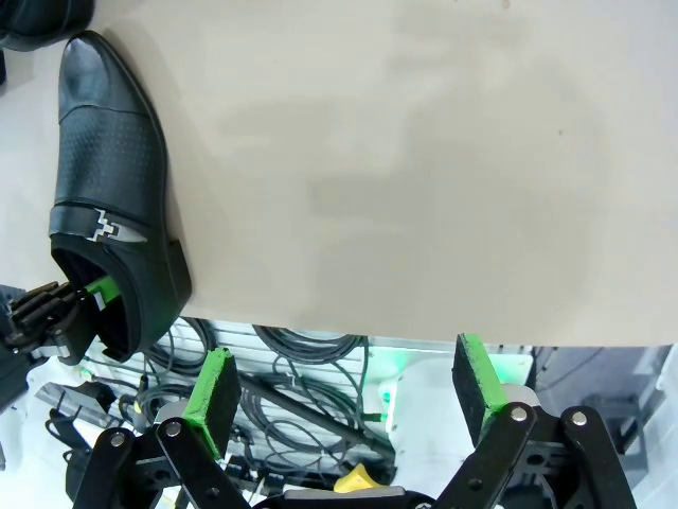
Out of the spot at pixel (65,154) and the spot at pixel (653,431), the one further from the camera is the spot at pixel (653,431).
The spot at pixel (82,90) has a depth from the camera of twenty-three centimetres.
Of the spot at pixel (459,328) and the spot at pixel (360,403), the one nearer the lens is the spot at pixel (459,328).
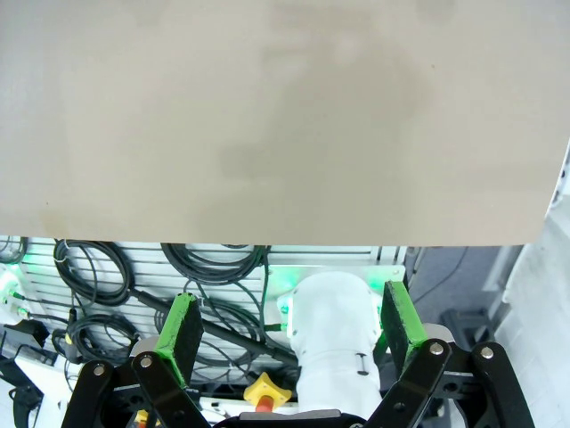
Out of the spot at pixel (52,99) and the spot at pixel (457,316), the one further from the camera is the spot at pixel (457,316).
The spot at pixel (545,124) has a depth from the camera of twenty-four centimetres.
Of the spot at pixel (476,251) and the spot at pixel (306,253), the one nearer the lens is the spot at pixel (306,253).
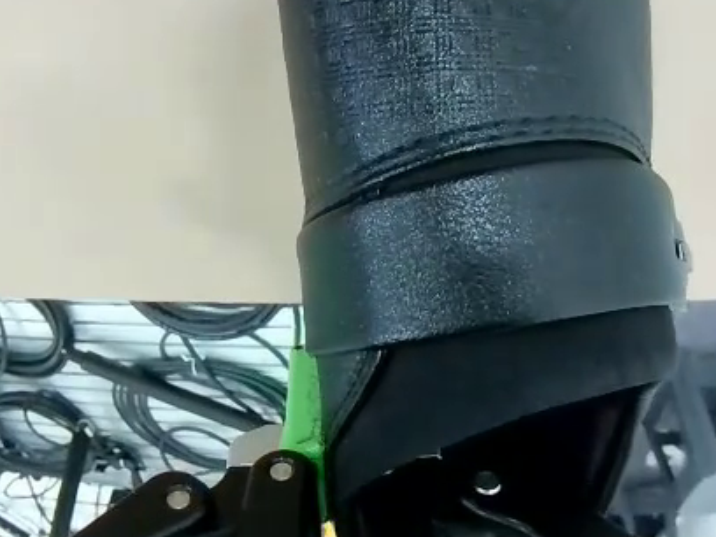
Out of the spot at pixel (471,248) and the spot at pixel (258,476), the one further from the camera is the spot at pixel (258,476).
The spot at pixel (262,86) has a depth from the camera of twenty-nine centimetres.
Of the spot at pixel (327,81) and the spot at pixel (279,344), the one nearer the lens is the spot at pixel (327,81).
